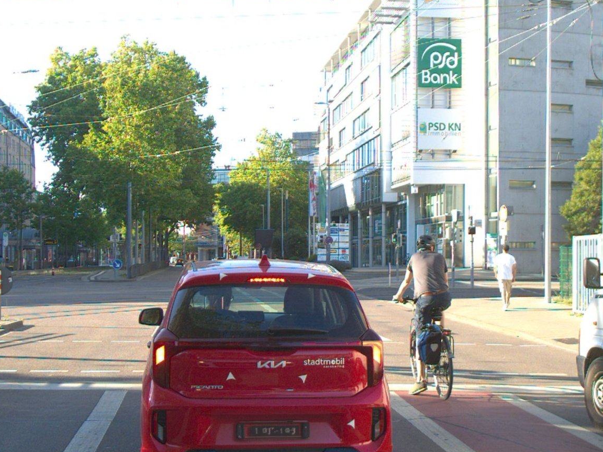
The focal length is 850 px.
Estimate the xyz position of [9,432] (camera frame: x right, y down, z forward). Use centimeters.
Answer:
(-253, 171, 721)

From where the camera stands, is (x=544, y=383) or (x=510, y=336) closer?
(x=544, y=383)

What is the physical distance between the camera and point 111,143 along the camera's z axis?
6408 centimetres

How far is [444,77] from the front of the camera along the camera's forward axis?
221 ft

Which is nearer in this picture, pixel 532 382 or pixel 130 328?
pixel 532 382

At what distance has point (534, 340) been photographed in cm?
1690

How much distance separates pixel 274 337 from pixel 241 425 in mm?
536

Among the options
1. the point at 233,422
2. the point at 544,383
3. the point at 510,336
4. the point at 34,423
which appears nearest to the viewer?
the point at 233,422

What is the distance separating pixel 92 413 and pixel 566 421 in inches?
182

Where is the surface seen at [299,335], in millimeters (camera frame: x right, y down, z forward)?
(-15, 629, 5096)

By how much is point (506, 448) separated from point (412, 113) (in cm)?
6167

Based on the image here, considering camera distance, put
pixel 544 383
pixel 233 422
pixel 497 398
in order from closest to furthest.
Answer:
pixel 233 422 < pixel 497 398 < pixel 544 383

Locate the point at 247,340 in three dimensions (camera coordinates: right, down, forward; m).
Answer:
(-0.32, 0.65, 5.03)

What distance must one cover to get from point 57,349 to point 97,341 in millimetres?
1381

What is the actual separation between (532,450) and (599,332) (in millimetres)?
1829

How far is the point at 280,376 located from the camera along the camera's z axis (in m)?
5.05

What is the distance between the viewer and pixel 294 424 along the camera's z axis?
197 inches

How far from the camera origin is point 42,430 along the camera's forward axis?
7.30 m

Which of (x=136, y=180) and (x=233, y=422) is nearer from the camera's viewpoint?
(x=233, y=422)

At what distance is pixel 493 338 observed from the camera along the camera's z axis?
661 inches

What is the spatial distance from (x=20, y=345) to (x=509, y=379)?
26.8 feet

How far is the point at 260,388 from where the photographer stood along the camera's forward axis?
16.6 ft

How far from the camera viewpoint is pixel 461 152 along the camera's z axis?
222 ft
